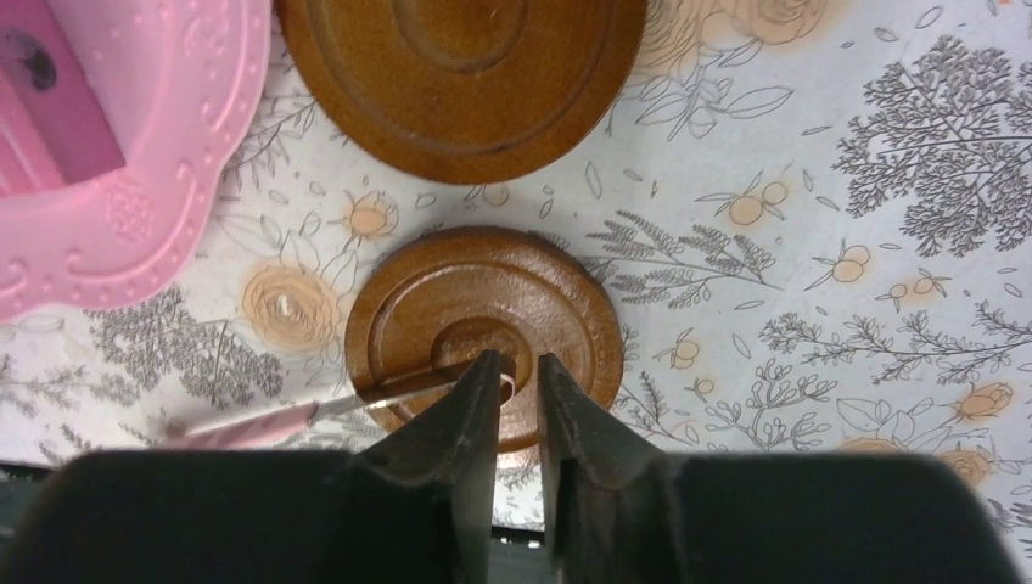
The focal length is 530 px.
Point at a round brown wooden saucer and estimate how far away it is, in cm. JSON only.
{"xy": [478, 288], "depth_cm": 19.7}
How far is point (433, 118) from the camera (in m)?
0.17
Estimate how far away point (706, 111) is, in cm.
17.3
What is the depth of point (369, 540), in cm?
3.9
